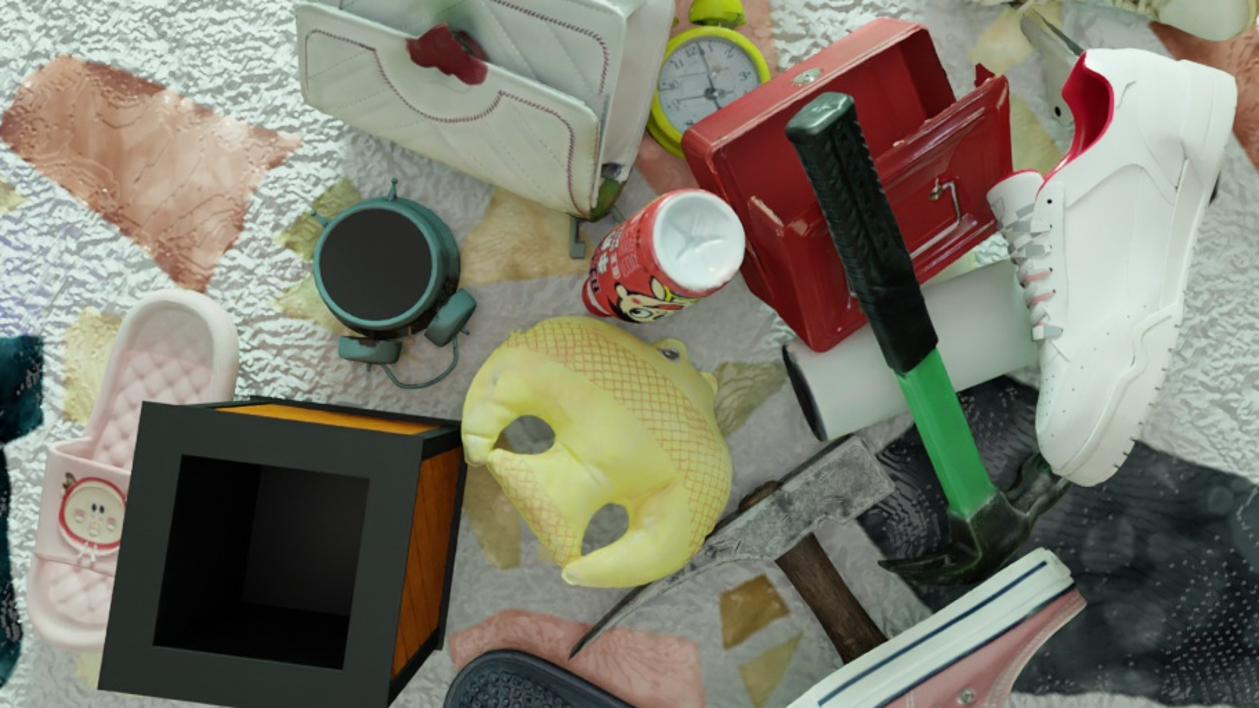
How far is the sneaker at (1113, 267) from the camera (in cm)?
68.7
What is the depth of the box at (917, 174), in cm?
73.6
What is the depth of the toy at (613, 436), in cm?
74.7
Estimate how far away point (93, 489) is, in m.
0.73
